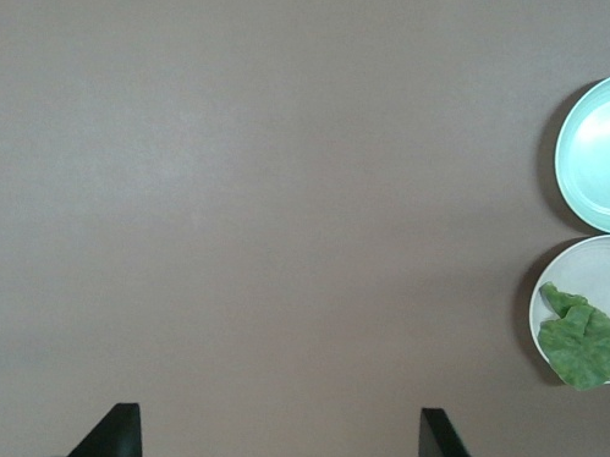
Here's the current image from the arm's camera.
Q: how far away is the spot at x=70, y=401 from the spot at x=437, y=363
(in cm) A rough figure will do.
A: Somewhere around 51 cm.
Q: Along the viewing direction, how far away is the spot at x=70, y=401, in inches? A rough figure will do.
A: Looks like 26 in.
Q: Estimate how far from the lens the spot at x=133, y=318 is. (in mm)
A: Roughly 634 mm from the viewpoint.
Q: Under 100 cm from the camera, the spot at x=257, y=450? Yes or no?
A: yes
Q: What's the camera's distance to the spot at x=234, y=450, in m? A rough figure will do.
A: Looks like 0.65 m.
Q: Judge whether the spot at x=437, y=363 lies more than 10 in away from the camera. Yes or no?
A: yes
